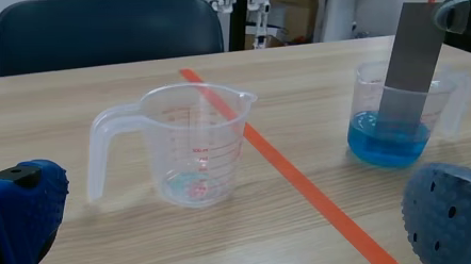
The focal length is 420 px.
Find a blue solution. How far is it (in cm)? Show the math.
Pixel: (394, 147)
Edges: (349, 131), (422, 150)
Span in pixels = sqrt((422 - 349)**2 + (150 - 131)**2) = 75 px
Physical span ~ 7.3 cm
Depth = focal length * physical span / span in pixels = 420 * 7.3 / 75 = 40.9 cm
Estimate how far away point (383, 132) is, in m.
0.407
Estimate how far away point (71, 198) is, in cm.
37.8
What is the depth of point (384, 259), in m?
0.318
